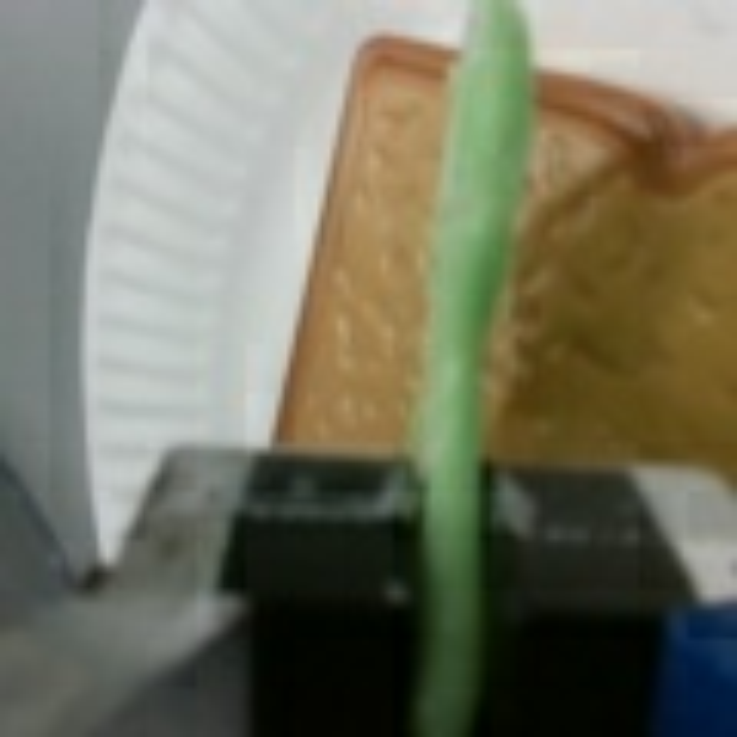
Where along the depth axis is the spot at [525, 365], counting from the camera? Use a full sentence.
The spot at [525, 365] appears at a camera distance of 122 millimetres.
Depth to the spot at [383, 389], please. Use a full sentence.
The spot at [383, 389] lies at roughly 139 millimetres from the camera.
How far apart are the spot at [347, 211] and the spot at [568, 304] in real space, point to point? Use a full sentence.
distance from the spot at [347, 211] to the spot at [568, 304] is roughly 40 millimetres
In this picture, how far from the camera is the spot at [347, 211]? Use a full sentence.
The range from the camera to the spot at [347, 211] is 139 millimetres.
